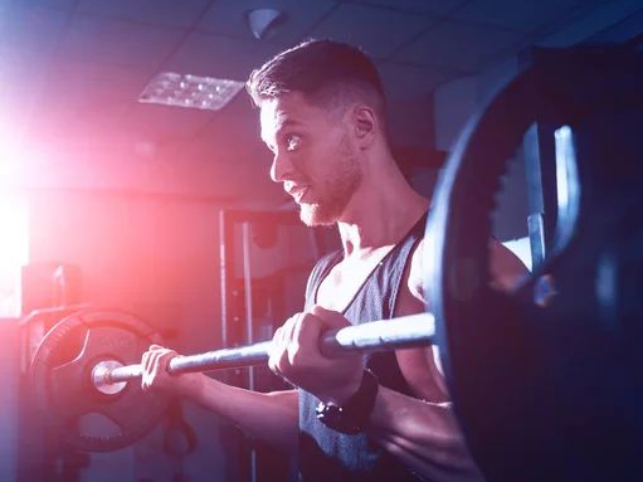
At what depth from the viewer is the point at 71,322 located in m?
1.74

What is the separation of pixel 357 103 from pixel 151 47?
242 centimetres

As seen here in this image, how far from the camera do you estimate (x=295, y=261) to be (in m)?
6.12

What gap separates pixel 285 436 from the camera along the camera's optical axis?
1.35m

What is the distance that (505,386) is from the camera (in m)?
0.47

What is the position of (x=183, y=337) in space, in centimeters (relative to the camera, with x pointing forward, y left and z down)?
(519, 112, 78)

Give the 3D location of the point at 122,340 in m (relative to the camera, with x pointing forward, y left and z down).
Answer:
(1.78, 0.55, 0.28)

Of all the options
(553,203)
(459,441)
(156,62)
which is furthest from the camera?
(156,62)

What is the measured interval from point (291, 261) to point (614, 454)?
225 inches

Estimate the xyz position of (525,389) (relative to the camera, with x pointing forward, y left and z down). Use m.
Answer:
(0.48, -0.15, 0.11)

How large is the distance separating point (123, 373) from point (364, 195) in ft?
2.46

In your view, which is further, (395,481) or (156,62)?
(156,62)

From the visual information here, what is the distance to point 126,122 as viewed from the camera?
14.7 feet

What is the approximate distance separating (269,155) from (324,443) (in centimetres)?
422

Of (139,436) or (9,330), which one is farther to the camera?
(9,330)

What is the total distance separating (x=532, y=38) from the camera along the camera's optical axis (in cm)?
349

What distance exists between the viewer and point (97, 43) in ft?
10.9

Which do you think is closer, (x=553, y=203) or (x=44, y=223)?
(x=553, y=203)

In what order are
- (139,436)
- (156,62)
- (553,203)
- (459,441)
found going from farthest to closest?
1. (156,62)
2. (139,436)
3. (553,203)
4. (459,441)

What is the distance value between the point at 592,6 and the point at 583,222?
3142mm

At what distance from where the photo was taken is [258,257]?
20.0ft

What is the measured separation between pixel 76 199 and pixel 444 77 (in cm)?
291

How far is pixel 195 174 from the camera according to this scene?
5489 mm
